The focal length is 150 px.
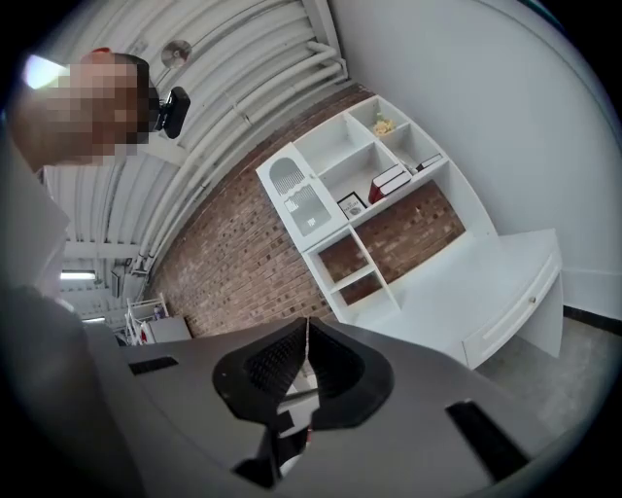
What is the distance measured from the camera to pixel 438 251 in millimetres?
812

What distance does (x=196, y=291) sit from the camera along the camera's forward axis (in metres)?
1.500

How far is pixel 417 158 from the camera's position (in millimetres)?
772

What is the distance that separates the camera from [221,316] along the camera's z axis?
4.454 feet

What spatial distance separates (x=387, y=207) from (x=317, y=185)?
52.1 cm

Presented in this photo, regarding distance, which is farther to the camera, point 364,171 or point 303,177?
point 364,171

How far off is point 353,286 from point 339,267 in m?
0.161

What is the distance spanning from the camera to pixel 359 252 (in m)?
0.977

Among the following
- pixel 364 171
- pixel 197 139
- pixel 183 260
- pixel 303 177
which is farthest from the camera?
pixel 183 260

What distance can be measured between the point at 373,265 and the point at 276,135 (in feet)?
4.887

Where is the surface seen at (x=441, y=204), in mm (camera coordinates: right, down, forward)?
(923, -292, 811)

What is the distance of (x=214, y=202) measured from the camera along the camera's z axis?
1.451 metres

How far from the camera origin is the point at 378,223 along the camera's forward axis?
3.105 ft

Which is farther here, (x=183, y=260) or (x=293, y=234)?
(x=183, y=260)

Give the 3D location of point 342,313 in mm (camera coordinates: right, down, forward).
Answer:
(167, 358, 725)

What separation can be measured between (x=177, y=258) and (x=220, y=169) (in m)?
1.435

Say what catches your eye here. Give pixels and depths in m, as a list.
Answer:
- books (389, 176): 0.637 m

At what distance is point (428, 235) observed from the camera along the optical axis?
841mm
